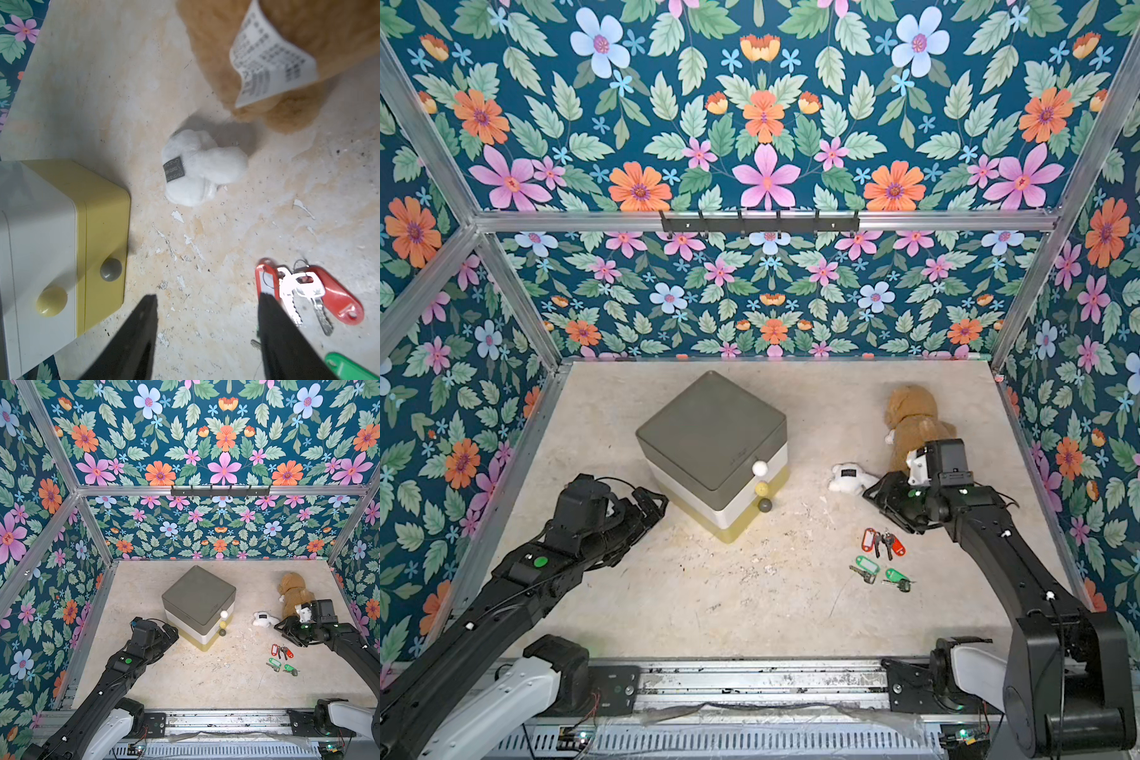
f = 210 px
How far ahead along the tool axis is the drawer knob located at 50,301 from the TCP? Reply in plain English. Answer: Moving straight along its axis, the tool tip reaches the level of the drawer knob located at 50,301 after 93mm.
The drawer knob located at 50,301 sits on which side of the fingers, left or right? Reply in plain English. Answer: For alignment with the drawer knob located at 50,301, the direction of travel is left.
